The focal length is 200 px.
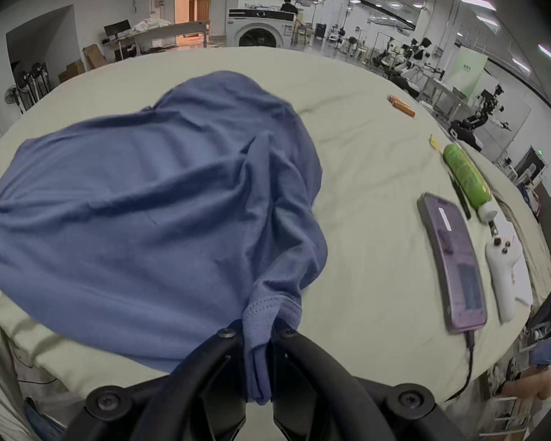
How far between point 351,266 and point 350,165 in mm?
128

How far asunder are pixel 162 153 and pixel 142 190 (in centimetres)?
4.0

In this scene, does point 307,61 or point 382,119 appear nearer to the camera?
point 382,119

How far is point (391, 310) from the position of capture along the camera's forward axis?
0.437ft

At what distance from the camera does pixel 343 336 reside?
119mm

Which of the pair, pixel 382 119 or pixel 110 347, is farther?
pixel 382 119

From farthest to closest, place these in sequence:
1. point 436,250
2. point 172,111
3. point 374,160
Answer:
point 374,160 > point 172,111 > point 436,250

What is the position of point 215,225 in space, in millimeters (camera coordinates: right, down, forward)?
(-48, 4, 156)

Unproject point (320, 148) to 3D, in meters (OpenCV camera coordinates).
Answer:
(0.056, -0.089, 0.233)

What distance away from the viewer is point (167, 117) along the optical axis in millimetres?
195

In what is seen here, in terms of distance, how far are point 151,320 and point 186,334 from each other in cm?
2.0

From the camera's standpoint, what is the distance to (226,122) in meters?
0.213

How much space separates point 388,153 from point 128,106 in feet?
1.481

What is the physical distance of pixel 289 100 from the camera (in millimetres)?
311

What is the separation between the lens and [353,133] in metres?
0.273

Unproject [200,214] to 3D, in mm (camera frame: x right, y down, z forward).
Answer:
(-60, -5, 153)

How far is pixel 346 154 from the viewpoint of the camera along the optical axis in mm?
236

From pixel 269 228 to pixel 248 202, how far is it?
26 millimetres

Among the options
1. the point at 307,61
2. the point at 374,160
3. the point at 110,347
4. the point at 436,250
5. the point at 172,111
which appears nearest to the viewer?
the point at 110,347

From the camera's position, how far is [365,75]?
66.5cm

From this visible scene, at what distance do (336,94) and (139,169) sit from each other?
0.411 m

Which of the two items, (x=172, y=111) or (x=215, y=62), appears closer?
(x=172, y=111)

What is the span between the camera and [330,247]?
0.158 m
